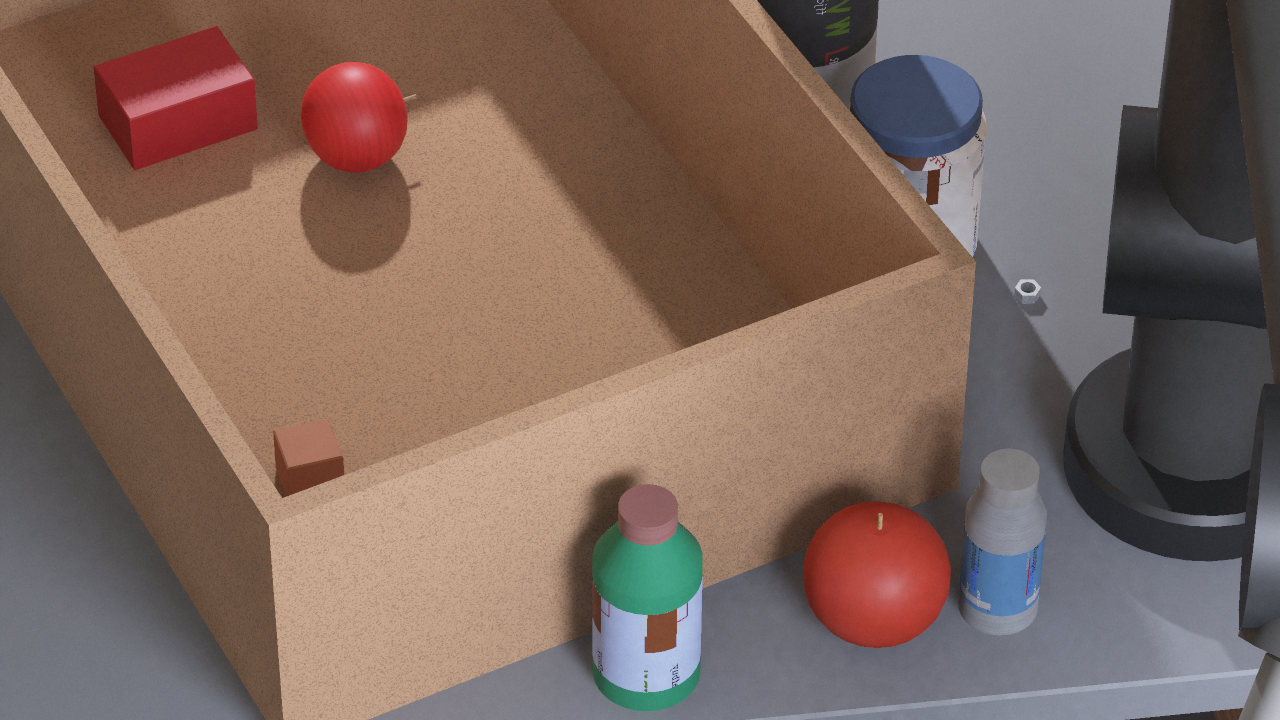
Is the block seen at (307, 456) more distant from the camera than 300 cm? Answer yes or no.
No
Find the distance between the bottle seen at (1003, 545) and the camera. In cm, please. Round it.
237
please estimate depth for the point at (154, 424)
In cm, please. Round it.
238
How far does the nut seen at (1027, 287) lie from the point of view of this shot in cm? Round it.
260
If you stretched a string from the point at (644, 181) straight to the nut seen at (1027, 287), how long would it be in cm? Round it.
23
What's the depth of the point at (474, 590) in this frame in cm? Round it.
235
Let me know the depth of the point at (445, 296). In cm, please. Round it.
260
